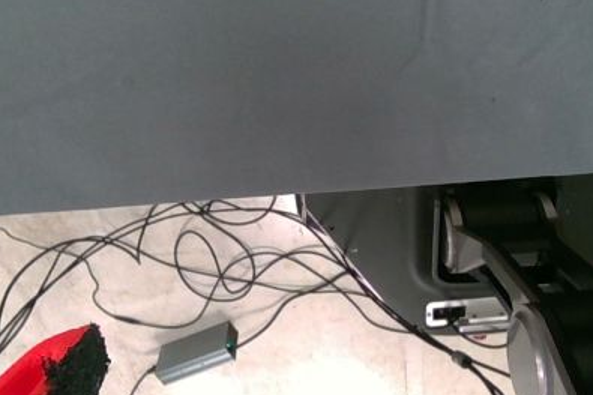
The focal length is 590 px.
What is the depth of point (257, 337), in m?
1.516
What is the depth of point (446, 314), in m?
1.055
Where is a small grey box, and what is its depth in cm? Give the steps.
Position in the image: (188, 355)
Opposite edges: (157, 366), (236, 338)
Size in the image = √((236 - 157)² + (366 - 338)²) = 84 px
Real size ≈ 21.4 cm
Distance = focal length × real size / size in the image = 590 × 21.4 / 84 = 150.3 cm
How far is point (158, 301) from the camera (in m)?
1.445
